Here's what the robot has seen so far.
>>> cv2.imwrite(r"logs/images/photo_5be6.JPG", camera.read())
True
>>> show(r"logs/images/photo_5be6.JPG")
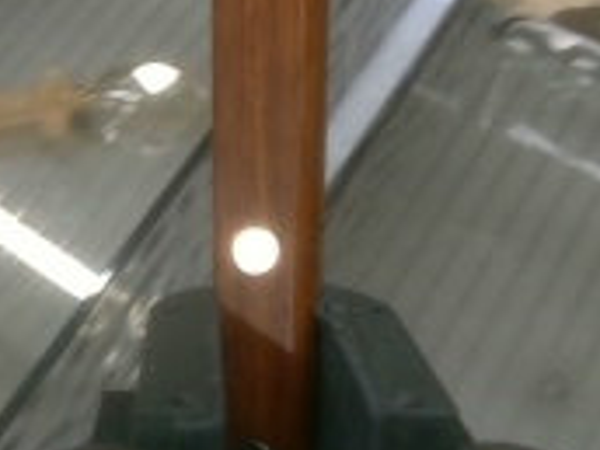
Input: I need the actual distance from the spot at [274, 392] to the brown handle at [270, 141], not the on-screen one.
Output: about 28 mm
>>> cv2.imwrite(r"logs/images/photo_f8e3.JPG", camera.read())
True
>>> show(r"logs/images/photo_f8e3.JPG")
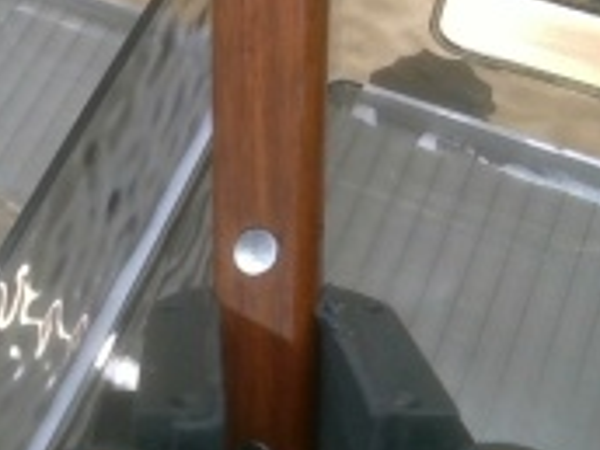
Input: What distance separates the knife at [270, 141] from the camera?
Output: about 84 mm
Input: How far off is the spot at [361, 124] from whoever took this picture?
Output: about 278 mm
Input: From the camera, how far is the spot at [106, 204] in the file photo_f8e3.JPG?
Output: about 214 mm
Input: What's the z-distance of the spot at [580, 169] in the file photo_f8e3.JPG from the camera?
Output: about 271 mm
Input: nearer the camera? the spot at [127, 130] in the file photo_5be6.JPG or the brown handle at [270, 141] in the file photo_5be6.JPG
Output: the brown handle at [270, 141] in the file photo_5be6.JPG
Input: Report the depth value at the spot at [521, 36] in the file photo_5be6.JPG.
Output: about 302 mm
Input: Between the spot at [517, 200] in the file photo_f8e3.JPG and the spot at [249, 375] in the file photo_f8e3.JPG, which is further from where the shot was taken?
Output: the spot at [517, 200] in the file photo_f8e3.JPG
